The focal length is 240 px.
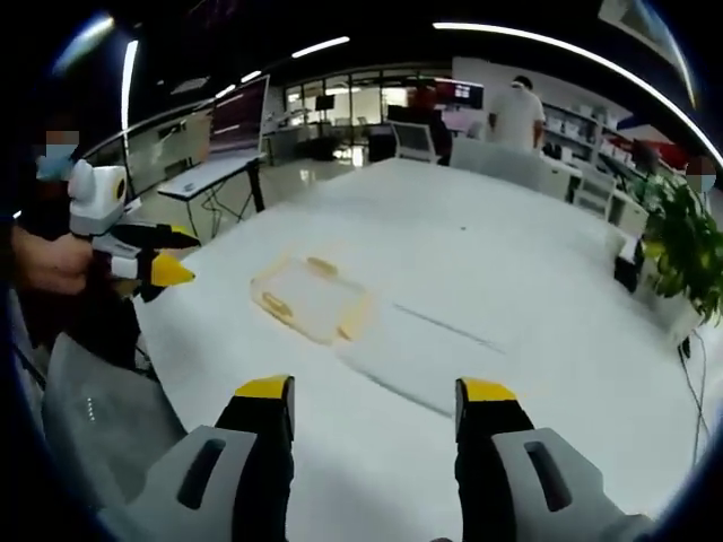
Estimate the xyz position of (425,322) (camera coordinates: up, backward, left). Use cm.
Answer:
(-6.2, -29.9, -7.1)

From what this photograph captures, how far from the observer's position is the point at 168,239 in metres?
0.22

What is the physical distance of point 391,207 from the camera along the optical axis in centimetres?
58.6

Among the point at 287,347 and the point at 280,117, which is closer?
the point at 287,347

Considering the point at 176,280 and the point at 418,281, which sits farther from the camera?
the point at 418,281

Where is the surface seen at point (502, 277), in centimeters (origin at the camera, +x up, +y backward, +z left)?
(-0.5, -36.5, -22.4)

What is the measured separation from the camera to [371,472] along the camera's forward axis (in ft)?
0.52

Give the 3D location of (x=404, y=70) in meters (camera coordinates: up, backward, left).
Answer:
(4.909, -4.144, -0.823)

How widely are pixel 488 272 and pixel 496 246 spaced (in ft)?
0.34

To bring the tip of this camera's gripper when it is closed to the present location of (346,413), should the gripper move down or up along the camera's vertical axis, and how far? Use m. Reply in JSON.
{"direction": "down", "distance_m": 0.083}

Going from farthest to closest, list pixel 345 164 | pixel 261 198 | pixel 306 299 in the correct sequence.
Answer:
1. pixel 345 164
2. pixel 261 198
3. pixel 306 299

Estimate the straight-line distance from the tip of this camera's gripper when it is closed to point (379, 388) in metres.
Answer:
0.12

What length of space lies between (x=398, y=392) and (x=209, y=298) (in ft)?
1.08

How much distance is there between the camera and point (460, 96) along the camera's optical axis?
240.8 centimetres

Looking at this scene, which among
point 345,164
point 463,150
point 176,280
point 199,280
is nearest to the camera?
point 176,280

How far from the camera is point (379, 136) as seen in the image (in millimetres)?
4141

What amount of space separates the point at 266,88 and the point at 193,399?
0.72 meters

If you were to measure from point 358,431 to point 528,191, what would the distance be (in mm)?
1013

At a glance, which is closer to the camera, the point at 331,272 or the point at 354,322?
the point at 354,322

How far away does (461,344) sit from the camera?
0.880 ft

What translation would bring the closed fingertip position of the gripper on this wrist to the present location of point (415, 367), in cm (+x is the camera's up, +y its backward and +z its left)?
(-4.8, -12.0, -3.8)

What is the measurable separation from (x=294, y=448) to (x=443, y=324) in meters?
0.23

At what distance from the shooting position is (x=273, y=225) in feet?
1.74

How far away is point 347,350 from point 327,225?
0.33m

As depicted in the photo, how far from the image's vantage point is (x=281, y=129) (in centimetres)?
449.6

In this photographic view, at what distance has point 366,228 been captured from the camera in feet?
1.64

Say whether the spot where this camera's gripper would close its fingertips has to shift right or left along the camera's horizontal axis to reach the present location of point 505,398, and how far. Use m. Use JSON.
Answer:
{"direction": "right", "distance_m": 0.043}
